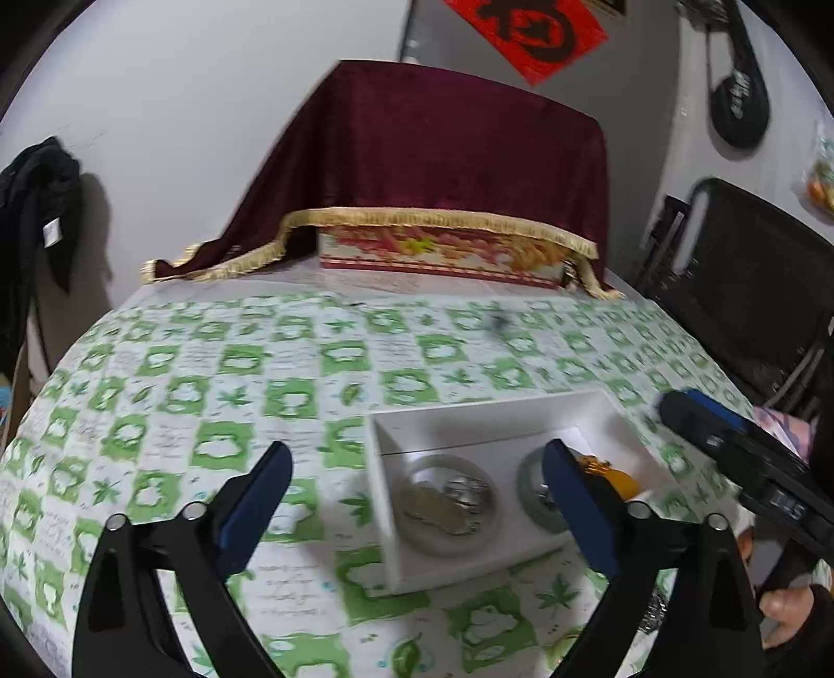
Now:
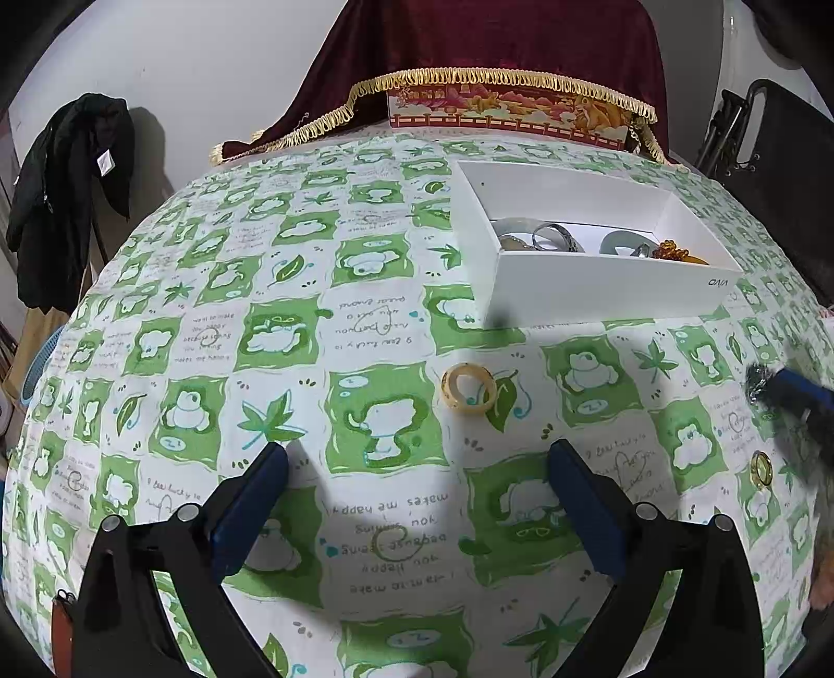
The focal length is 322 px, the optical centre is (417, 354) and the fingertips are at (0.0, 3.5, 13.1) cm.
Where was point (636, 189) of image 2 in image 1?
[557, 400]
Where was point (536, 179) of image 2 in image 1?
[452, 421]
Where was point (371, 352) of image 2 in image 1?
[291, 621]
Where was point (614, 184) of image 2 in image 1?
[532, 405]
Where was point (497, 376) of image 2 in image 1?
[403, 640]
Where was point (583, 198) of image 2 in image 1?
[500, 422]
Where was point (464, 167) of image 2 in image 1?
[377, 418]
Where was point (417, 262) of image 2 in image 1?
[327, 521]
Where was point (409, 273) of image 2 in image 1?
[321, 535]
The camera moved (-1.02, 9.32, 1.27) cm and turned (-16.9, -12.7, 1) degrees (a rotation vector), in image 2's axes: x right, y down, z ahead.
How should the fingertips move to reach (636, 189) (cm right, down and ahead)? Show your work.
Same point in image 1: (557, 400)
Lens distortion: too large to triangulate
Depth ≈ 17.4 cm
Right of the camera ≈ 16.3 cm
Down from the camera ≈ -12.3 cm
From the fingertips = (right, down, depth) − fingertips = (16.3, -12.3, 17.4) − (0.0, 3.5, 13.1) = (16.3, -15.8, 4.3) cm
If I closed now, would that point be between the fingertips? no
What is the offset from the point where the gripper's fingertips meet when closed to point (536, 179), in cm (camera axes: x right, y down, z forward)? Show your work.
Same point in image 1: (452, 421)
Lens distortion: too large to triangulate
Depth ≈ 17.4 cm
Right of the camera ≈ 7.6 cm
Down from the camera ≈ -11.2 cm
From the fingertips = (right, down, depth) − fingertips = (7.6, -11.2, 17.4) − (0.0, 3.5, 13.1) = (7.6, -14.7, 4.3) cm
If I closed now, would that point be between the fingertips? no
